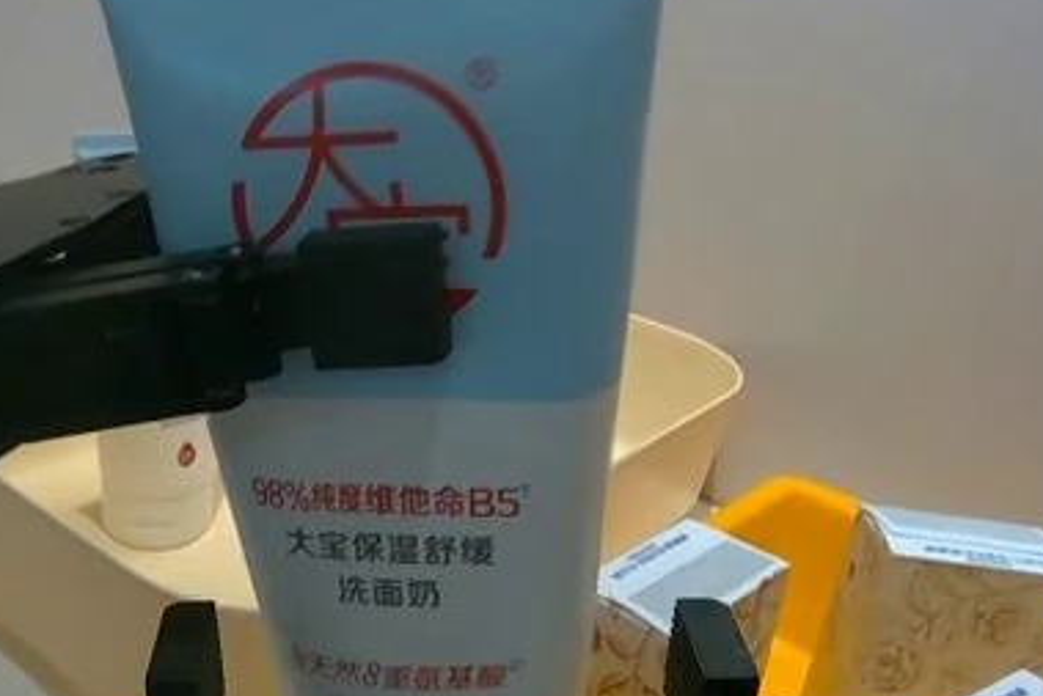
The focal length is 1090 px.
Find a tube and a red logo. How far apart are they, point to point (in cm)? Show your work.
Tube: at (441, 64), depth ≈ 13.2 cm
Red logo: at (392, 105), depth ≈ 13.5 cm
Offset across the image ≈ 0.7 cm
Depth offset = 13.5 − 13.2 = 0.3 cm
Straight-line distance = √(offset across the image² + depth offset²) = √(0.7² + 0.3²) = 0.8 cm
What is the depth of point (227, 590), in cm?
45.5
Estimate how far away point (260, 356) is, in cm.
14.4
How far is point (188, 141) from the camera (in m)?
0.144
